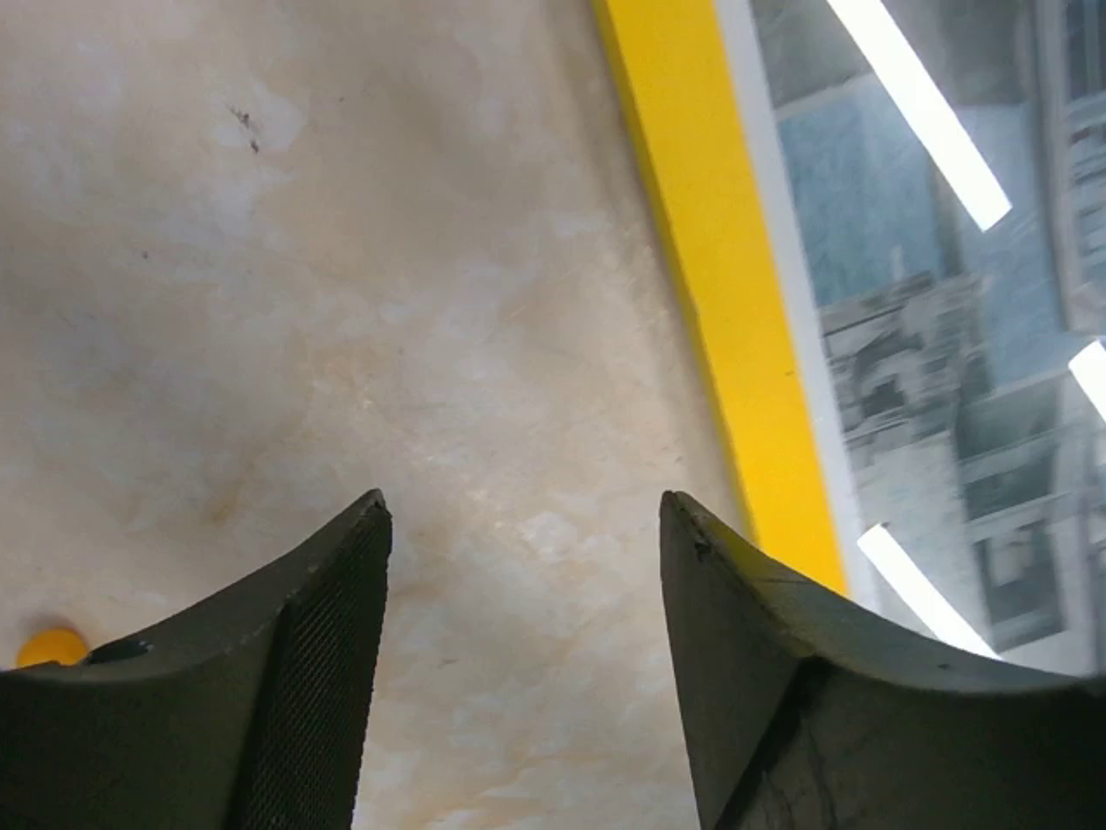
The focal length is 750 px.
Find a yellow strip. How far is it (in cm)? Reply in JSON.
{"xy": [664, 38], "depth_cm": 16.4}
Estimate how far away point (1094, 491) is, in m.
0.211
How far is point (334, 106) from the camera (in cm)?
16.9
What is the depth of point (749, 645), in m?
0.088
